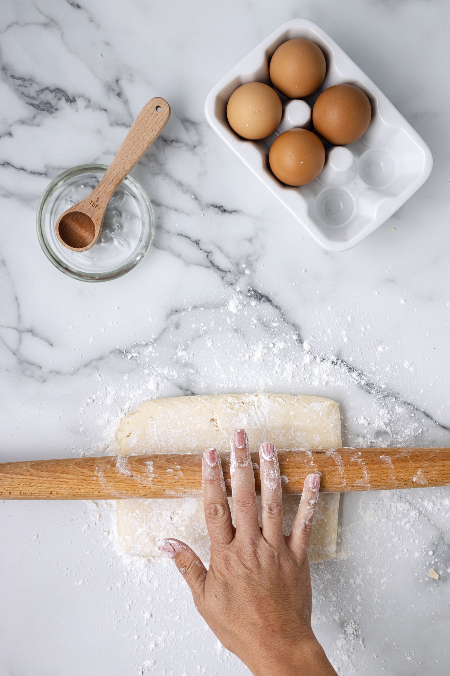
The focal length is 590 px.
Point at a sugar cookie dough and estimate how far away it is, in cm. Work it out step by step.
Location: (217, 432)
Opposite edges: (118, 501), (339, 432)
Apparent size = sqrt((339 - 118)**2 + (501 - 432)**2) = 232 px
True size ~ 18.3 cm
Distance = focal length * true size / apparent size = 590 * 18.3 / 232 = 46.5 cm
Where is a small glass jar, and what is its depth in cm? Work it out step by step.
Location: (115, 228)
Opposite edges: (44, 194), (145, 253)
Apparent size = sqrt((145 - 44)**2 + (253 - 194)**2) = 117 px
True size ~ 9.5 cm
Distance = focal length * true size / apparent size = 590 * 9.5 / 117 = 47.9 cm
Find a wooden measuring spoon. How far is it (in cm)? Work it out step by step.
Location: (126, 157)
Opposite edges: (67, 247), (165, 101)
Apparent size = sqrt((165 - 67)**2 + (247 - 101)**2) = 176 px
True size ~ 13.7 cm
Distance = focal length * true size / apparent size = 590 * 13.7 / 176 = 45.9 cm
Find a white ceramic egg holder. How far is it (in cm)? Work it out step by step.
Location: (348, 167)
Opposite edges: (245, 57), (391, 214)
Apparent size = sqrt((391 - 245)**2 + (214 - 57)**2) = 214 px
True size ~ 16.2 cm
Distance = focal length * true size / apparent size = 590 * 16.2 / 214 = 44.7 cm
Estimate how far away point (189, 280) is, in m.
0.49
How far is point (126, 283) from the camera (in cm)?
48.9
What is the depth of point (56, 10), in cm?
48.2
